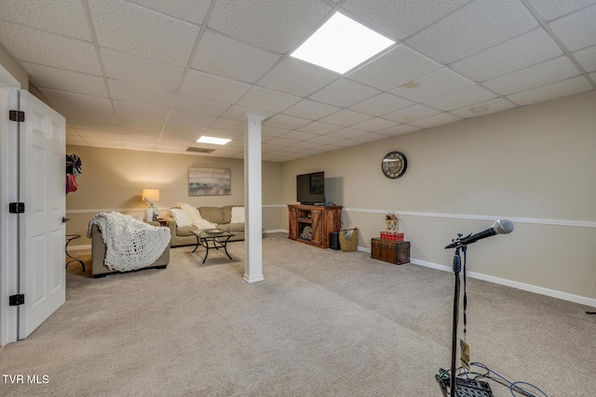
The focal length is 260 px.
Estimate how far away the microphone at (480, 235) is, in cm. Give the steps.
Edges: (445, 246), (514, 227)
Actual size across the view ≈ 35.3 cm
Size in the image = sqrt((514 - 445)^2 + (246 - 227)^2) = 72 px
Depth = focal length * actual size / size in the image = 260 * 35.3 / 72 = 127.5 cm
